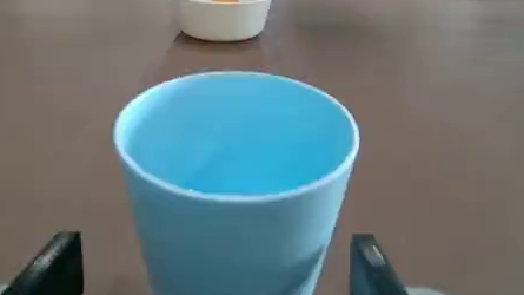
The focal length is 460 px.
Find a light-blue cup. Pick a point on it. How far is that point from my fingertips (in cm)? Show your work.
Where the fingertips would meet: pixel (219, 240), depth: about 15.6 cm
Light-blue cup: pixel (236, 204), depth: about 11.4 cm
Forward = object depth - fingertip depth = 11.4 - 15.6 = -4.2 cm
Right of the fingertips: about 0.6 cm
Down from the fingertips: about -2.2 cm
Distance = sqrt(forward^2 + right^2 + down^2) = sqrt((-4.2)^2 + 0.6^2 + (-2.2)^2) = 4.8 cm
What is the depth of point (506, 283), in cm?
19.5
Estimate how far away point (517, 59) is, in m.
0.477
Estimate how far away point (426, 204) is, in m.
0.245
